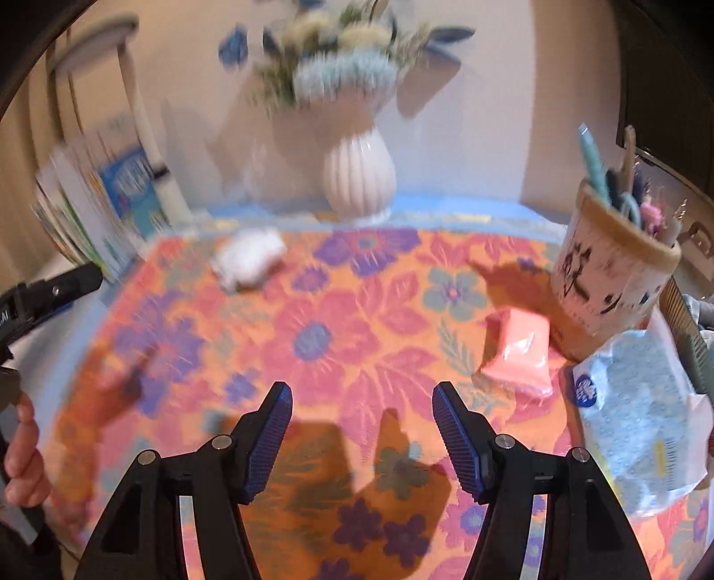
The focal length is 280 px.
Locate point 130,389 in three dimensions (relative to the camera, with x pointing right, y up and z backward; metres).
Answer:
(-0.233, -0.074, -0.197)

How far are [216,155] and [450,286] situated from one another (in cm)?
45.7

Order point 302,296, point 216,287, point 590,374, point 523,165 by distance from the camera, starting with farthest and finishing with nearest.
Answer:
point 523,165 > point 216,287 > point 302,296 > point 590,374

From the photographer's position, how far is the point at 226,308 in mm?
257

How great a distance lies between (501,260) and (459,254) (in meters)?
0.047

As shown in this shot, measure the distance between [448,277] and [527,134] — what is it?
27.9 cm

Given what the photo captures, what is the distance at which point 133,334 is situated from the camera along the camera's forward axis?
0.821 ft

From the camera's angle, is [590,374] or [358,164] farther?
[358,164]

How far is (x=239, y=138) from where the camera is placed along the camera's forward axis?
36.1cm

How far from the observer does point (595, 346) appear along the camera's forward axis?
148mm

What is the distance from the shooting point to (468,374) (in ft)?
0.601

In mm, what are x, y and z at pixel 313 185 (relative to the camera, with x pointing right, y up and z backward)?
(-79, 218, -419)

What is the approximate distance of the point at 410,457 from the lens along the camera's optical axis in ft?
0.492

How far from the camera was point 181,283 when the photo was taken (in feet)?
0.983

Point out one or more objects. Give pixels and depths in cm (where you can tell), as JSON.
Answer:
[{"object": "ribbed vase", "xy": [359, 176], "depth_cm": 28.1}, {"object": "pen cup", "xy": [612, 277]}, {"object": "floral mat", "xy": [339, 321], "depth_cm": 22.9}, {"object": "pink packet", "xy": [520, 353], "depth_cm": 16.4}]

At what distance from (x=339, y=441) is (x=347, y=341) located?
0.260 ft

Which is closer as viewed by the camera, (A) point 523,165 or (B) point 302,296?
(B) point 302,296

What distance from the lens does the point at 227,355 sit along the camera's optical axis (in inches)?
8.56
